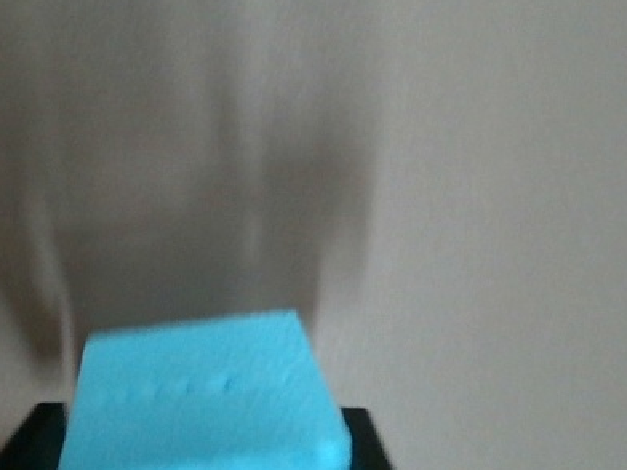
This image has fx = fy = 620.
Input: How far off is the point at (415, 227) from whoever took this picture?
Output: The range from the camera to the point at (415, 227) is 0.178 metres.
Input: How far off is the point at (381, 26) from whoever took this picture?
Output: The range from the camera to the point at (381, 26) is 0.157 metres.
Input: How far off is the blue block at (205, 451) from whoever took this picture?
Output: The range from the camera to the blue block at (205, 451) is 0.123 metres.
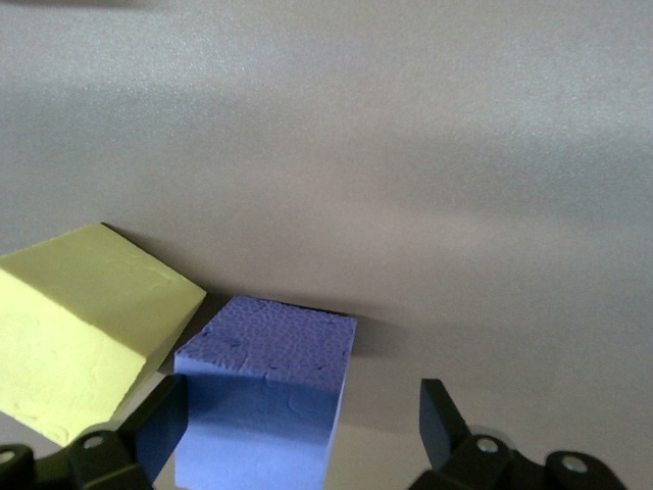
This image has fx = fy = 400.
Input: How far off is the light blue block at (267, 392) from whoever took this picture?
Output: The range from the camera to the light blue block at (267, 392) is 0.139 metres.
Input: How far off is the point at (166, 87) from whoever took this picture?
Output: The range from the camera to the point at (166, 87) is 0.167 metres.
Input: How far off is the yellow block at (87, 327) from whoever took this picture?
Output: The range from the camera to the yellow block at (87, 327) is 0.140 metres.
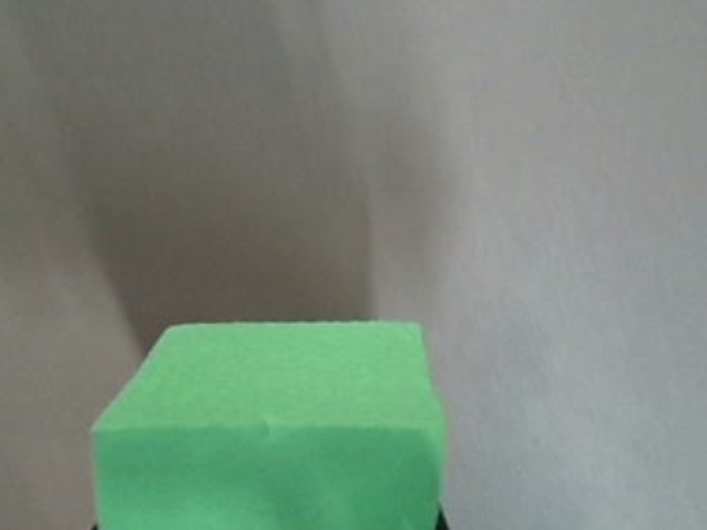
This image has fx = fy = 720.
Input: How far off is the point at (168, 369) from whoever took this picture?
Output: The range from the camera to the point at (168, 369) is 0.139 metres.
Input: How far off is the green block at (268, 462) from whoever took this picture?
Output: The range from the camera to the green block at (268, 462) is 0.117 metres.
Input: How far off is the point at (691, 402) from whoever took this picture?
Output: The range from the camera to the point at (691, 402) is 0.213 metres.
